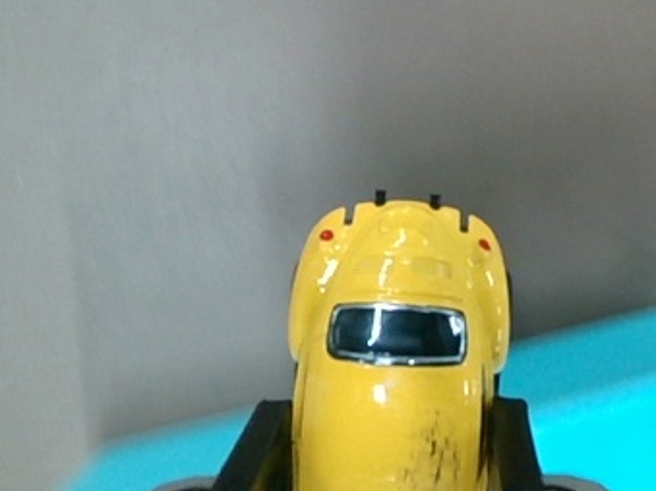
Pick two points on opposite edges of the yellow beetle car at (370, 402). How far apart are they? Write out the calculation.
True span ≈ 3.8 cm
Edges: (294, 400), (489, 407)
Span in the image = sqrt((489 - 294)^2 + (407 - 400)^2) = 195 px
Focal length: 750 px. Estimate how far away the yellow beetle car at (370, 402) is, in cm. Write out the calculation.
Distance = focal length * true span / span in the image = 750 * 3.8 / 195 = 14.6 cm
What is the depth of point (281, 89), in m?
0.33
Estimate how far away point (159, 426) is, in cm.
31.8
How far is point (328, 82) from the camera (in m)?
0.33
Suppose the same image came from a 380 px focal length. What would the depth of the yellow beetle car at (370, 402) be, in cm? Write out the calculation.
Distance = focal length * true span / span in the image = 380 * 3.8 / 195 = 7.4 cm
